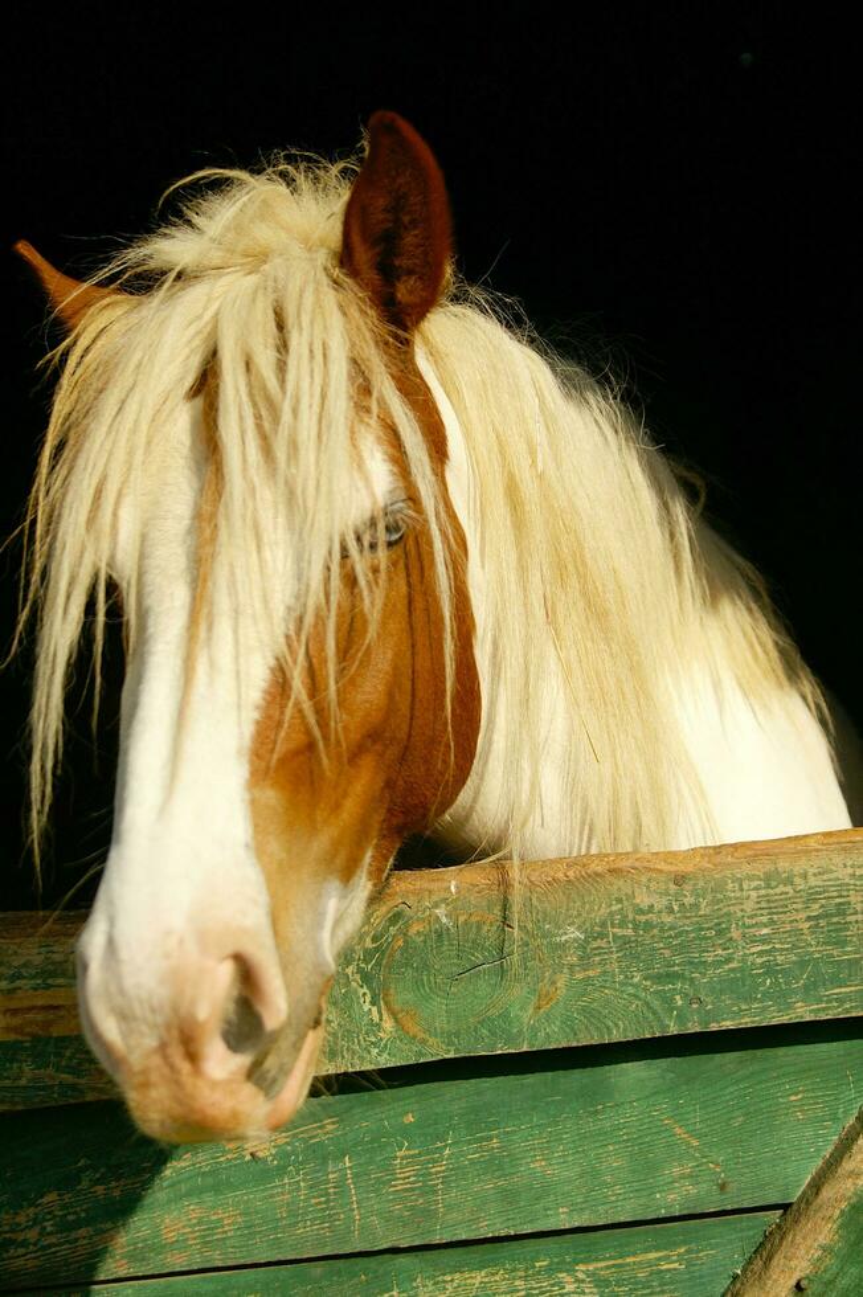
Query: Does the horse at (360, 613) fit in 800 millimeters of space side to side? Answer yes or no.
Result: yes
